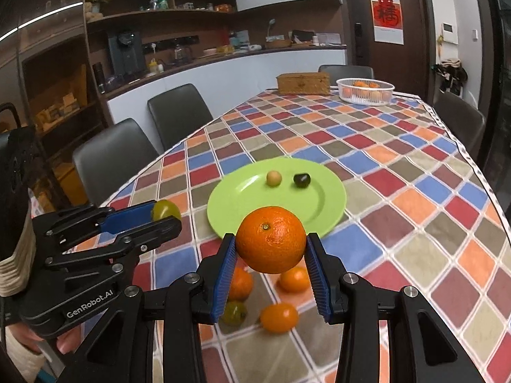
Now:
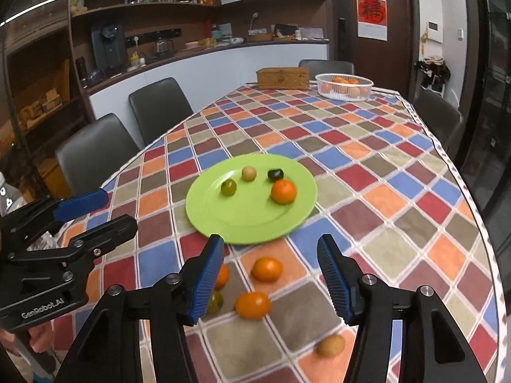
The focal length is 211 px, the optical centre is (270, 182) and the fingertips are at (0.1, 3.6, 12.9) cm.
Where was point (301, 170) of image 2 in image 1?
[328, 174]
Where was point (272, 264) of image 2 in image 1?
[300, 273]
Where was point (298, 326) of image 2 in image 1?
[328, 340]
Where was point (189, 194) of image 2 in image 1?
[211, 199]
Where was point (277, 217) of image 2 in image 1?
[305, 223]
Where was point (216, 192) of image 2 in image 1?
[239, 196]
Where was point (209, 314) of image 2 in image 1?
[229, 325]
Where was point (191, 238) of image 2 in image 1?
[212, 245]
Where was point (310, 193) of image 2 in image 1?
[338, 198]
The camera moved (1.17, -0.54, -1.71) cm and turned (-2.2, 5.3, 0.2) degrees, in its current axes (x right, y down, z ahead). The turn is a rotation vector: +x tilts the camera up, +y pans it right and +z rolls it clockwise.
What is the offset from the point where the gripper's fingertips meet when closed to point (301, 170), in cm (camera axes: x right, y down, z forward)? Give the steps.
Match in image 1: (328, 174)
Lens distortion: small
Without the rotation = (328, 174) rotated by (2.2, -5.3, -0.2) degrees = (308, 166)
Parallax in x = 308 - 301 = 7 px, too small to triangulate
Depth ≈ 38.1 cm
Right of the camera = (x - centre x) · depth / focal length = (301 - 270) · 38.1 / 211 = 5.6 cm
Down from the camera = (y - centre y) · depth / focal length = (170 - 182) · 38.1 / 211 = -2.2 cm
Offset = (right, down, depth) - fingertips = (5.6, -2.2, 38.1) - (0.1, 3.6, 12.9) = (5.5, -5.8, 25.2) cm
Between the fingers? no
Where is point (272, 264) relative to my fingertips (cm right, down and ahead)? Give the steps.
Match in image 1: (300, 273)
Lens distortion: small
Without the rotation = (300, 273) rotated by (2.2, -5.3, -0.2) degrees = (280, 263)
Parallax in x = 280 - 272 = 8 px, too small to triangulate
Depth ≈ 23.1 cm
Right of the camera ≈ 0.2 cm
Down from the camera ≈ 9.5 cm
Offset = (right, down, depth) - fingertips = (0.2, 9.5, 23.1) - (0.1, 3.6, 12.9) = (0.1, 5.9, 10.2) cm
Between the fingers? no
